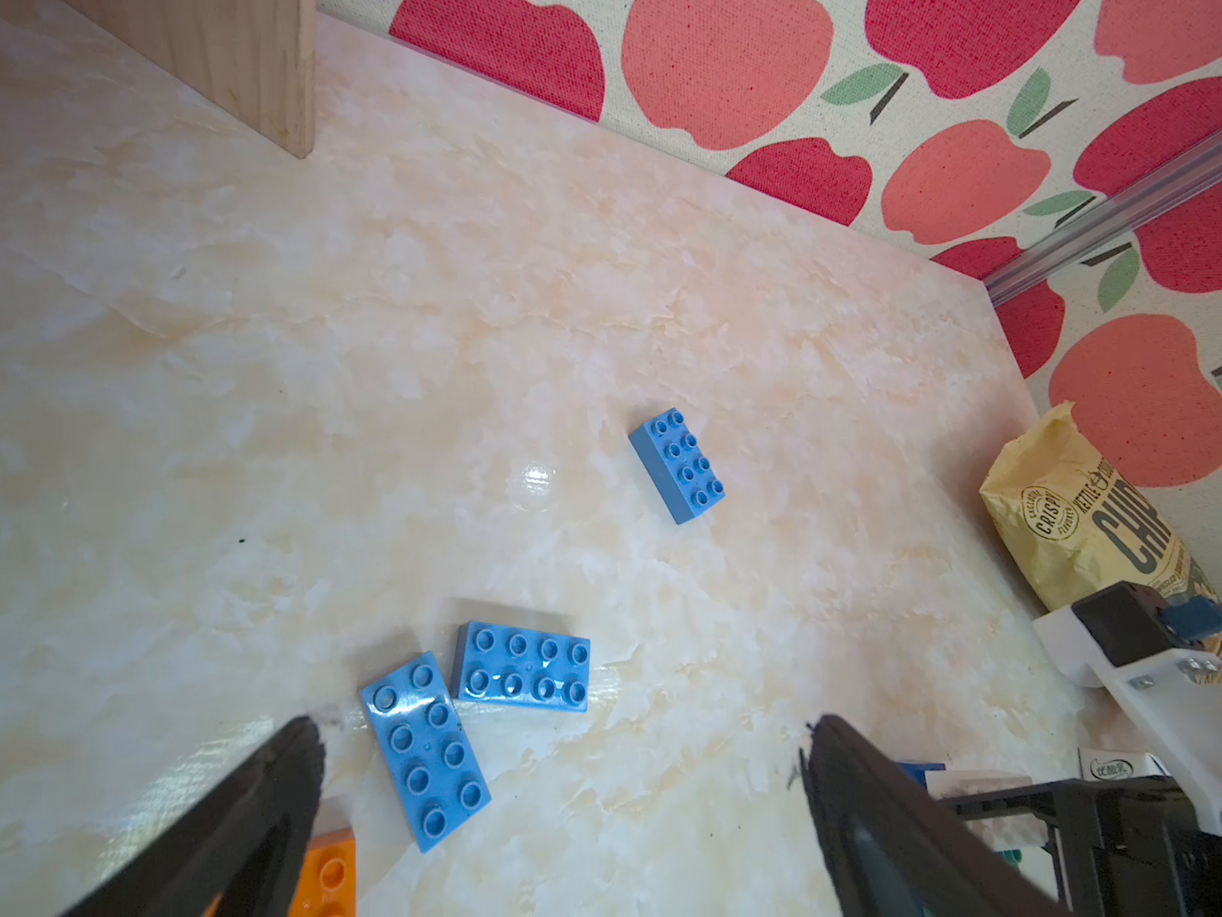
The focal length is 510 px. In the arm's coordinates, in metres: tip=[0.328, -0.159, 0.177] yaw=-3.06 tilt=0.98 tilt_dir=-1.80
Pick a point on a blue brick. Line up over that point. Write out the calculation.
Blue brick: pixel (444, 794)
Going straight down, the gripper lands at: (424, 722)
Offset right in the image ≈ 0.011 m
Offset up in the image ≈ -0.024 m
Image right, in the arm's axes = (cos(yaw), sin(yaw)) = (cos(-3.06), sin(-3.06)) = (-0.997, -0.082)
Image up, in the arm's axes = (-sin(yaw), cos(yaw)) = (0.082, -0.997)
Move = offset right × image right + offset up × image up = 0.011 × (-0.997, -0.082) + (-0.024) × (0.082, -0.997) = (-0.013, 0.023) m
Target = tip + move = (0.328, -0.159) + (-0.013, 0.023) = (0.315, -0.136) m
Distance to move = √((-0.013)² + 0.023²) = 0.026 m
Lined up already (within 0.02 m)? 0.026 ≥ 0.02, so no
